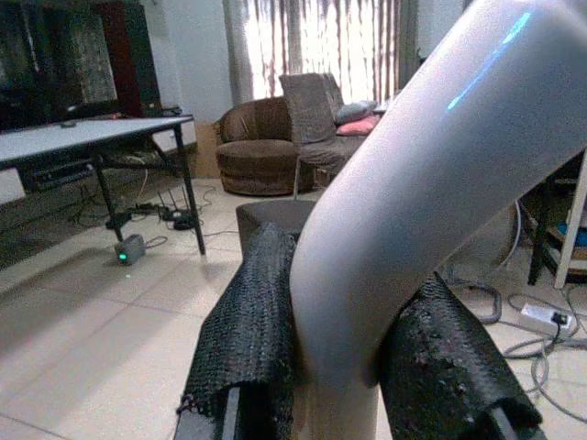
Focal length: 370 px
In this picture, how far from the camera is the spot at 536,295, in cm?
Close to 121.0 centimetres.
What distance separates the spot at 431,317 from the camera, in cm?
Maybe 6.1 centimetres.
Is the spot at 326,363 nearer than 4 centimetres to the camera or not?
No
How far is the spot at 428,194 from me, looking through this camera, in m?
About 0.057 metres from the camera.
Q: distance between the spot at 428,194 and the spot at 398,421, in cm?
Best guess: 3.9 centimetres.
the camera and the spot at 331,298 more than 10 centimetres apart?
No
